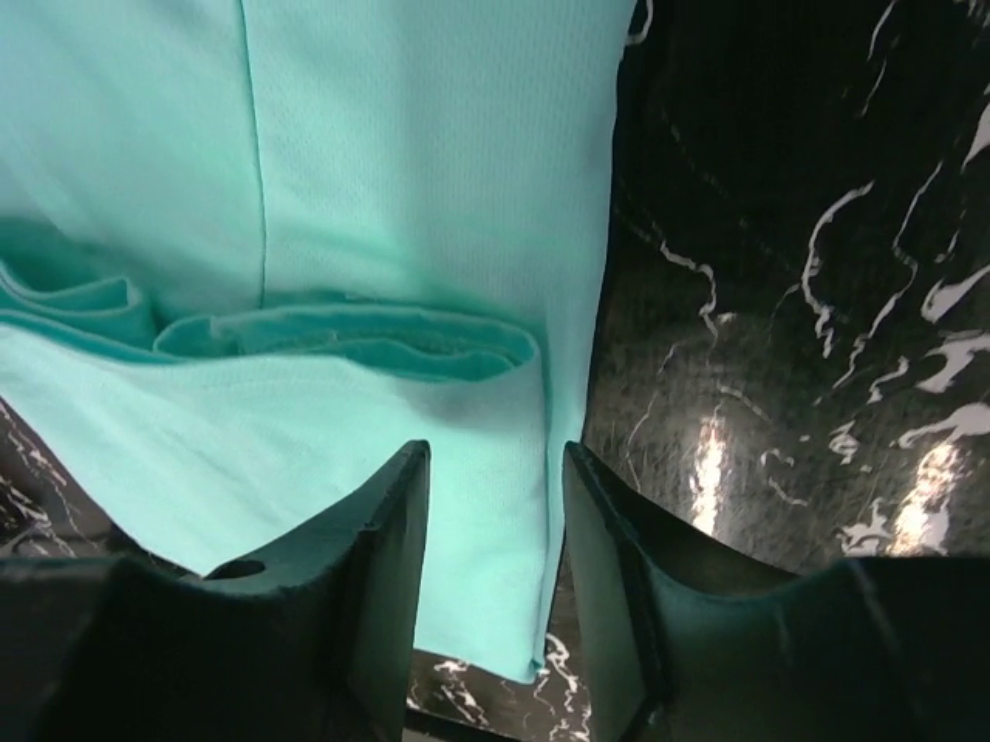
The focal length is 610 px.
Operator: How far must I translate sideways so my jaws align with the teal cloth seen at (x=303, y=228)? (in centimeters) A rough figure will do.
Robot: Left: 5 centimetres
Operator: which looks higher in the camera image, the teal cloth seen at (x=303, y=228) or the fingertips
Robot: The teal cloth seen at (x=303, y=228)
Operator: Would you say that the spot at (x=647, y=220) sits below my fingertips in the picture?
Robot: No
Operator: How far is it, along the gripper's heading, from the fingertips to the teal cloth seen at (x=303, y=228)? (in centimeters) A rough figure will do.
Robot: 4 centimetres
